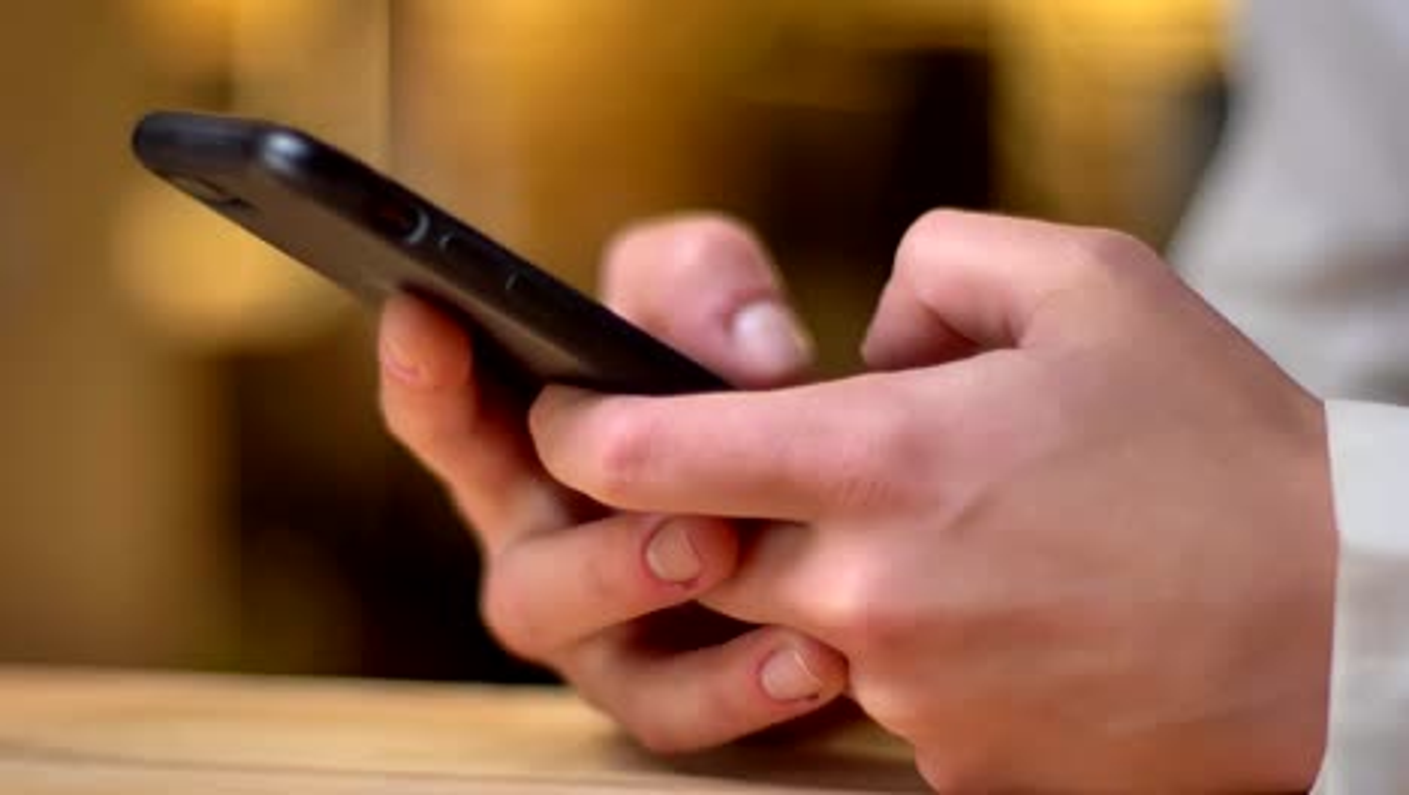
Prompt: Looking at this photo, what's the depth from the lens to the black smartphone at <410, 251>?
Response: 57.1 cm

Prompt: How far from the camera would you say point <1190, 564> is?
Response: 58.8 cm

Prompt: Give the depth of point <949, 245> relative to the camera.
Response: 63.8 cm

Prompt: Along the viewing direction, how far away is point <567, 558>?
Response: 66.7 cm

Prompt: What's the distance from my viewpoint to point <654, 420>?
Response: 60.4 cm

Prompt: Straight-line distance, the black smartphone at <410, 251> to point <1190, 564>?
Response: 14.2 cm

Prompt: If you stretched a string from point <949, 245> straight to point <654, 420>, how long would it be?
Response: 7.1 cm

